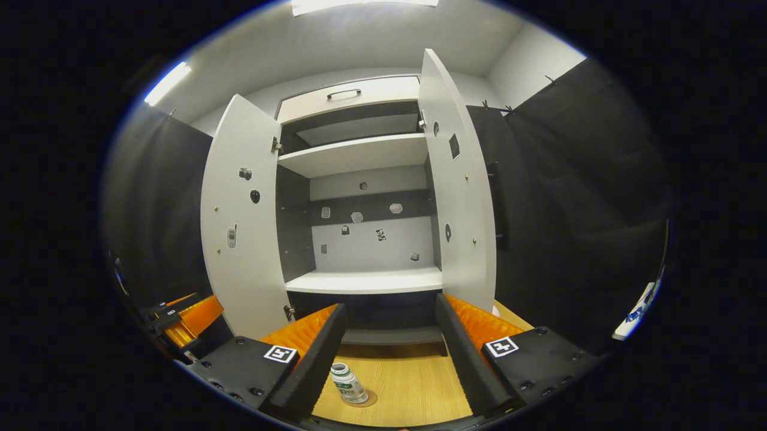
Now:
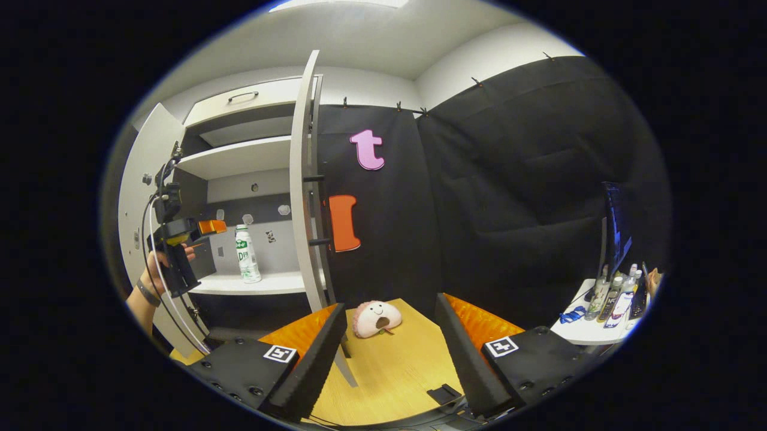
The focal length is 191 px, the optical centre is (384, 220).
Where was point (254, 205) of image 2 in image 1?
[362, 203]
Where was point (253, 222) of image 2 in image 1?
[362, 221]
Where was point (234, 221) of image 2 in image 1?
[341, 219]
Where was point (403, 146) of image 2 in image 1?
[499, 146]
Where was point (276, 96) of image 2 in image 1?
[381, 94]
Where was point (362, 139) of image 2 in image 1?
hidden
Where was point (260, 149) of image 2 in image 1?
[378, 147]
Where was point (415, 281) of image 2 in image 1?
[512, 284]
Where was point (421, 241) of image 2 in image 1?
[521, 243]
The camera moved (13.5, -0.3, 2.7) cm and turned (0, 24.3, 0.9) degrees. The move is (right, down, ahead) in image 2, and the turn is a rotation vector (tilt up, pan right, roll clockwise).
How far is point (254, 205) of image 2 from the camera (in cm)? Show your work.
Same point in image 1: (362, 203)
Lens distortion: too large to triangulate
Estimated depth ≈ 65.7 cm
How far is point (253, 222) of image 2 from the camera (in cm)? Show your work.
Same point in image 1: (362, 221)
Lens distortion: too large to triangulate
Estimated depth ≈ 65.3 cm
